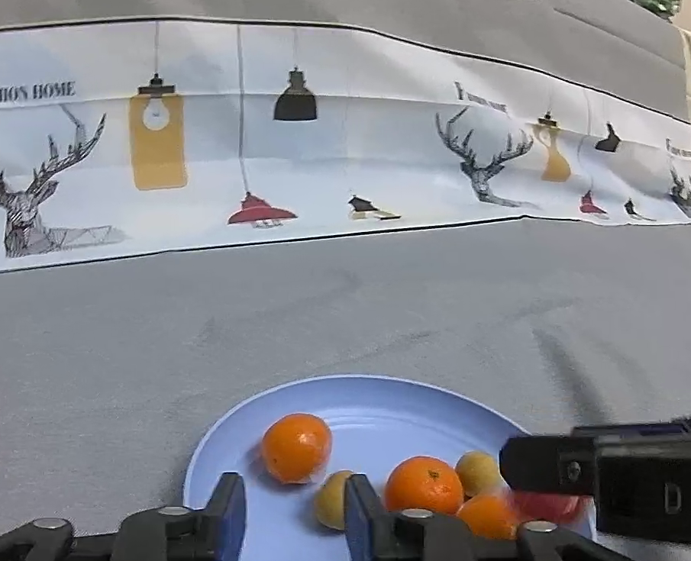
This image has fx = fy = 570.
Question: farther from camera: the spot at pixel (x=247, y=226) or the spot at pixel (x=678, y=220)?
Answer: spot at pixel (x=678, y=220)

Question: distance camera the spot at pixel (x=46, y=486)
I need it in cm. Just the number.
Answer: 24.3

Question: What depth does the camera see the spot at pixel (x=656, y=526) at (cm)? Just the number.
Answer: 9.8

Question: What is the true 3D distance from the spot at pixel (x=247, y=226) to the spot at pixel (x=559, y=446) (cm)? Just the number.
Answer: 49.0

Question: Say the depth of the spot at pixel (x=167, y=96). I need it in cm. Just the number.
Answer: 59.5

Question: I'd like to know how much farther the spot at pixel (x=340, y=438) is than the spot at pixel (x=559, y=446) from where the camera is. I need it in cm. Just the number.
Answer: 15.2

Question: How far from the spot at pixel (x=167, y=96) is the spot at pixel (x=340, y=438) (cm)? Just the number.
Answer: 45.6

